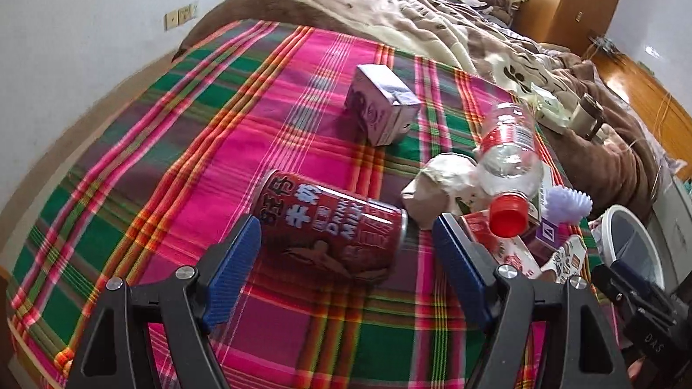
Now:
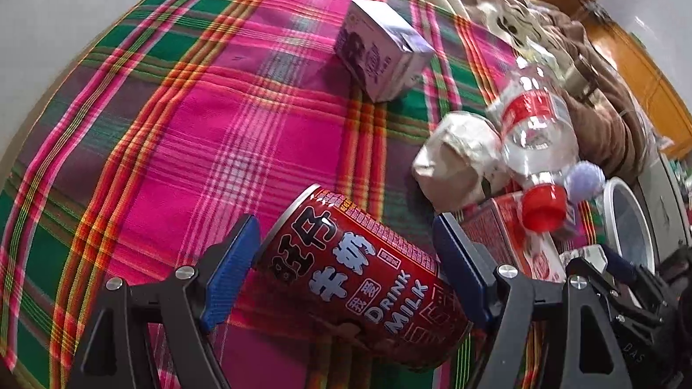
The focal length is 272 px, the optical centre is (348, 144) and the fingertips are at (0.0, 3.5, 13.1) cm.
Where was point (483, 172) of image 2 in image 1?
[457, 195]
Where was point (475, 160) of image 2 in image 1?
[447, 185]
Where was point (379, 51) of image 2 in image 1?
[376, 106]
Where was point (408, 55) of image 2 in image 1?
[398, 107]
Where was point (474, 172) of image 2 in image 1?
[446, 195]
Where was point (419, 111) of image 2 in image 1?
[412, 153]
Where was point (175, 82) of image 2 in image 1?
[220, 124]
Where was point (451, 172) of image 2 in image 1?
[428, 195]
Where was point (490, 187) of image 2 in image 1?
[469, 210]
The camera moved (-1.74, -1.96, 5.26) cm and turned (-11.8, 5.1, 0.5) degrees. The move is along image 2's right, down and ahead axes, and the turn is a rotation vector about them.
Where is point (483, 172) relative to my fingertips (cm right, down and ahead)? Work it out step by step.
In image 1: (457, 195)
Lens distortion: small
Without the rotation = (457, 195) rotated by (11.8, -5.1, -0.5) degrees = (428, 137)
Parallax in x = 428 - 483 = -55 px
Pixels from centre = 428 - 348 = 80 px
Depth = (focal length × move right - pixels from centre × move ahead) / parallax = (272 × (-1.74) - 80 × 5.26) / (-55) = (-473.28 - 420.8) / (-55) = -894.08 / (-55) = 16.3 cm
Right of the camera ≈ 8.9 cm
Down from the camera ≈ 1.8 cm
Offset = (right, down, depth) - fingertips = (8.9, 1.8, 16.3) - (0.0, 3.5, 13.1) = (8.9, -1.7, 3.2) cm
Between the fingers? no
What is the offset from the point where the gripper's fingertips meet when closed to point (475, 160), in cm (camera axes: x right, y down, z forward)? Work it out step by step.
In image 1: (447, 185)
Lens distortion: too large to triangulate
Estimated depth ≈ 14.5 cm
Right of the camera ≈ 7.4 cm
Down from the camera ≈ 0.9 cm
Offset = (right, down, depth) - fingertips = (7.4, 0.9, 14.5) - (0.0, 3.5, 13.1) = (7.4, -2.6, 1.4) cm
Between the fingers? no
